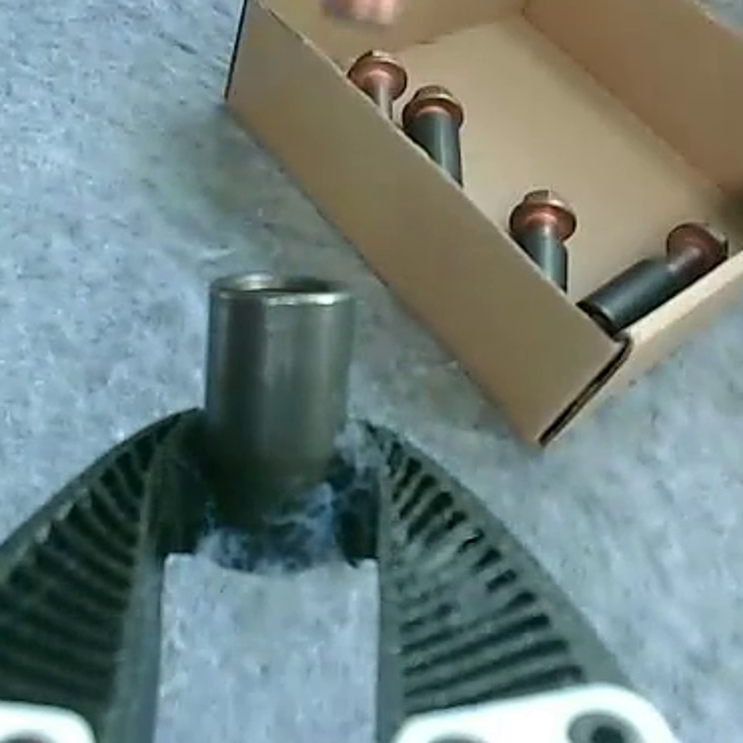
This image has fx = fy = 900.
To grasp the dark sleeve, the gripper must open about 0.017 meters.
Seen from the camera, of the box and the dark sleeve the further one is the box.
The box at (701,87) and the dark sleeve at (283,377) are 0.273 meters apart.
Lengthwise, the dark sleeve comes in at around 0.029 meters.
